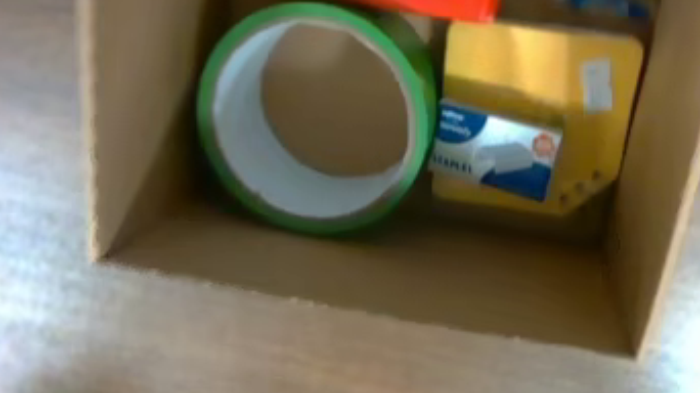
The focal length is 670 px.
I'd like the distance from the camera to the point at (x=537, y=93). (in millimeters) approximately 264 mm
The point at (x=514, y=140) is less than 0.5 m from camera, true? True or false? true
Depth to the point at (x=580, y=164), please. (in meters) approximately 0.272 m
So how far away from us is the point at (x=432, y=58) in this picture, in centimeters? approximately 28.6 cm
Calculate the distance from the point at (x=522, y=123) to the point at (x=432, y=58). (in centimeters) approximately 5.3 cm
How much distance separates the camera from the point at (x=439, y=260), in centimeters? approximately 26.5 cm
